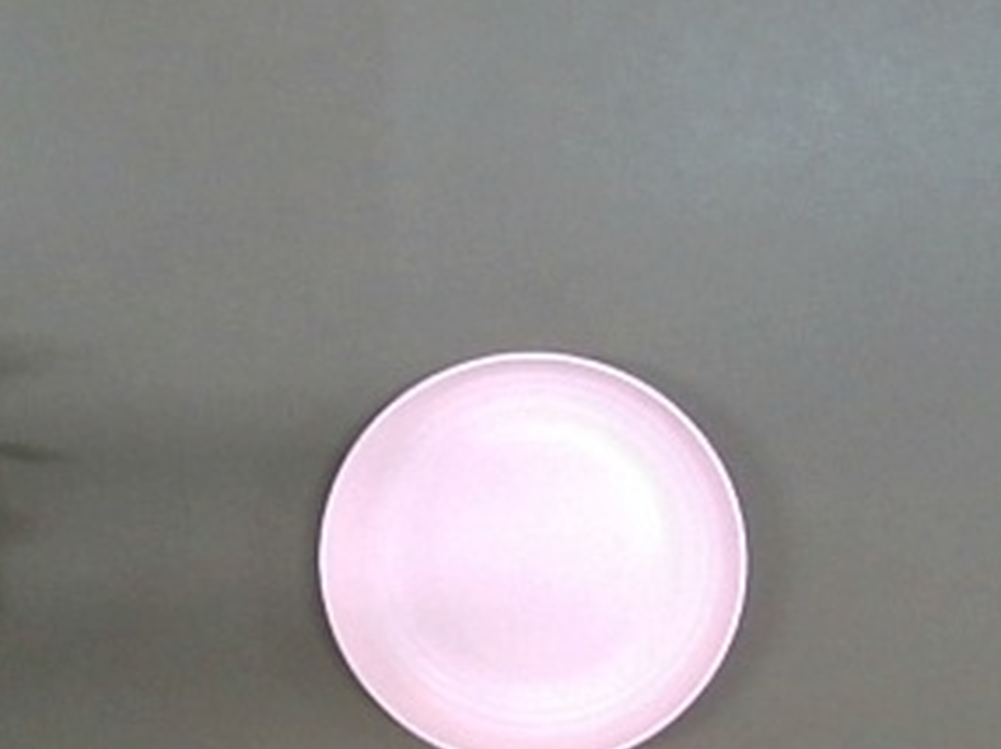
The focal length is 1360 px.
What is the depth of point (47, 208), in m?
0.632
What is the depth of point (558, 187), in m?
0.628
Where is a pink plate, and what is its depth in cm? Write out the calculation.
Position in the image: (537, 561)
Edge pixels: (320, 563), (747, 563)
Span in pixels = 747 - 320 = 427 px
Real span ≈ 19.9 cm
Distance from the camera = focal length * real span / span in pixels = 1360 * 19.9 / 427 = 63.4 cm
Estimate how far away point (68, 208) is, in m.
0.632
